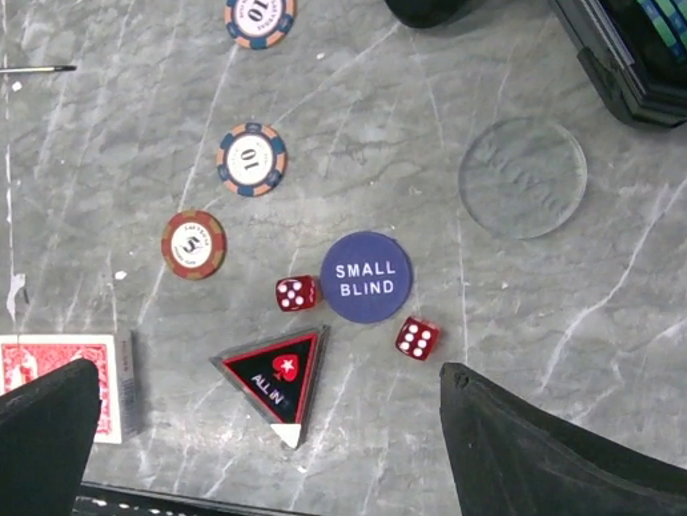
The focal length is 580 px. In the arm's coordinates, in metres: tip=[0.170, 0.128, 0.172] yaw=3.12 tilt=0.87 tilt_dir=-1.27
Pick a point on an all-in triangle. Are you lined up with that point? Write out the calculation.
All-in triangle: at (268, 368)
Going straight down, the gripper lands at: (388, 317)
Offset right in the image ≈ -0.065 m
Offset up in the image ≈ -0.030 m
Image right, in the arm's axes = (cos(yaw), sin(yaw)) = (cos(3.12), sin(3.12)) = (-1.000, 0.022)
Image up, in the arm's axes = (-sin(yaw), cos(yaw)) = (-0.022, -1.000)
Move = offset right × image right + offset up × image up = -0.065 × (-1.000, 0.022) + (-0.030) × (-0.022, -1.000) = (0.066, 0.029) m
Goal = tip + move = (0.170, 0.128) + (0.066, 0.029) = (0.236, 0.157) m
Distance to move = √(0.066² + 0.029²) = 0.072 m
Lined up (within 0.02 m)? 0.072 ≥ 0.02, so no
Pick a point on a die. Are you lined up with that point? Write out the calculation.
Die: at (417, 338)
Going straight down, the gripper lands at: (388, 317)
Offset right in the image ≈ 0.017 m
Offset up in the image ≈ -0.009 m
Image right, in the arm's axes = (cos(yaw), sin(yaw)) = (cos(3.12), sin(3.12)) = (-1.000, 0.022)
Image up, in the arm's axes = (-sin(yaw), cos(yaw)) = (-0.022, -1.000)
Move = offset right × image right + offset up × image up = 0.017 × (-1.000, 0.022) + (-0.009) × (-0.022, -1.000) = (-0.017, 0.009) m
Goal = tip + move = (0.170, 0.128) + (-0.017, 0.009) = (0.153, 0.137) m
Distance to move = √((-0.017)² + 0.009²) = 0.019 m
Lined up (within 0.02 m)? 0.019 < 0.02, so yes
